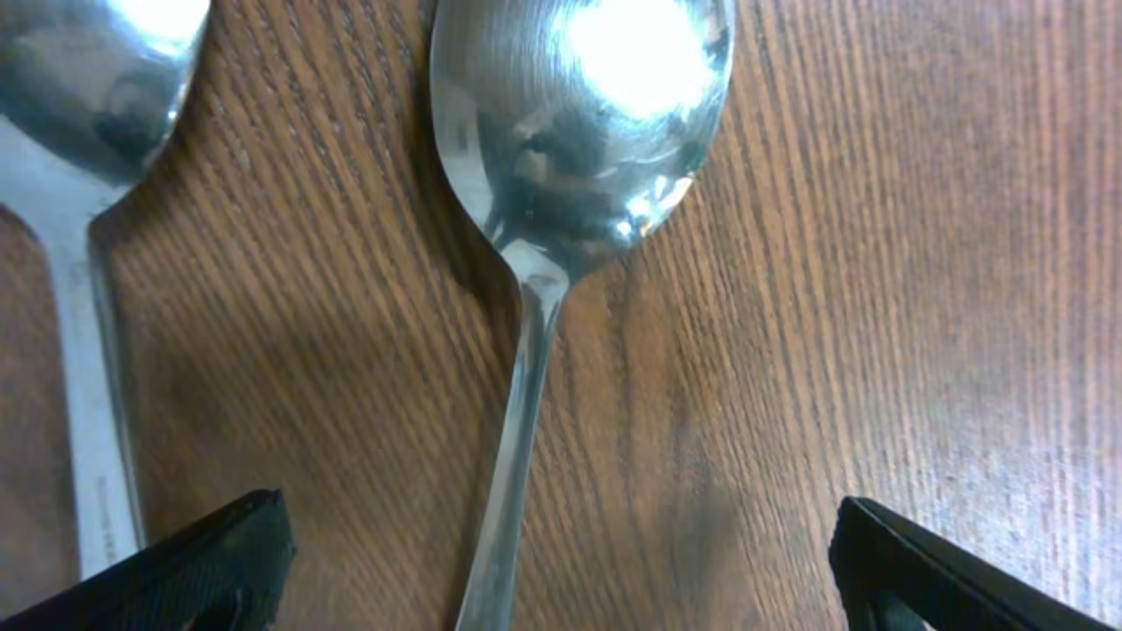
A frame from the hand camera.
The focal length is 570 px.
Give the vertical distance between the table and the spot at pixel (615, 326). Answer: 0 centimetres
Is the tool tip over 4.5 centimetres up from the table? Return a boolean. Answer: false
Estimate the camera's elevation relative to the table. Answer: 10 centimetres
